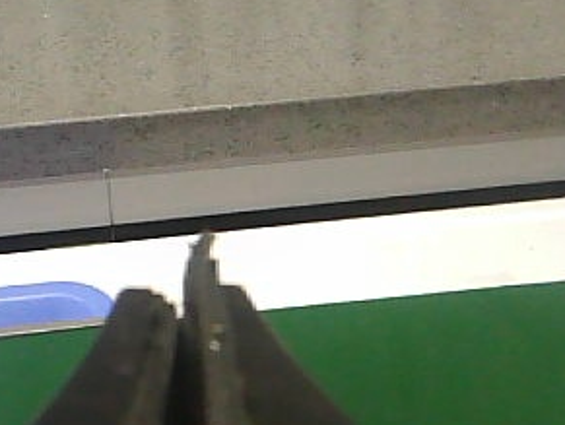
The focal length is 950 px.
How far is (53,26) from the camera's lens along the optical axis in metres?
0.72

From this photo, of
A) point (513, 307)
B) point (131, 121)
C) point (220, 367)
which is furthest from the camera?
point (131, 121)

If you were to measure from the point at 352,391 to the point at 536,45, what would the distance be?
0.35 m

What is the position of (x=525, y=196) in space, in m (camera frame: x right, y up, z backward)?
(0.166, 0.012, -0.684)

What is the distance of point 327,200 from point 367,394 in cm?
25.6

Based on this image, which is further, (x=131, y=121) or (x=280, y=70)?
(x=280, y=70)

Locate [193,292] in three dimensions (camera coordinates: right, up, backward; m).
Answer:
(-0.011, -0.010, -0.119)

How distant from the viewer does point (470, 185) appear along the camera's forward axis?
67.4 cm

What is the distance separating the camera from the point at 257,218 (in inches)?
25.84

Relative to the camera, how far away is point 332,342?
44.3 cm

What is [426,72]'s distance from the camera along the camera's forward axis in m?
0.64

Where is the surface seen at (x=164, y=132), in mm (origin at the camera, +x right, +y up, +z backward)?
(-75, 50, -596)

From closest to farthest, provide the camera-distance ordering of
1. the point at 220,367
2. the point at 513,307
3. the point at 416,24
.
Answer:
the point at 220,367 → the point at 513,307 → the point at 416,24

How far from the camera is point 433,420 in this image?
40.4 centimetres

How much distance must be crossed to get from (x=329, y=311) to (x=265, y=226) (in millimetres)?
202

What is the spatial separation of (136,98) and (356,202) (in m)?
0.17

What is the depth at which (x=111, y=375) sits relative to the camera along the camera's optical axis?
0.09 m

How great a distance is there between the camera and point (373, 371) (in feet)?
1.40

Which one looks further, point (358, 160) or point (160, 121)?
point (358, 160)

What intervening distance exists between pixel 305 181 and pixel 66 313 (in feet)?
0.64

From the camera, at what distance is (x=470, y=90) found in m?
0.62

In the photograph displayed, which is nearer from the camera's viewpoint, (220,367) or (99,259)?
(220,367)

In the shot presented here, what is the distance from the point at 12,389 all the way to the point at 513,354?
219 mm
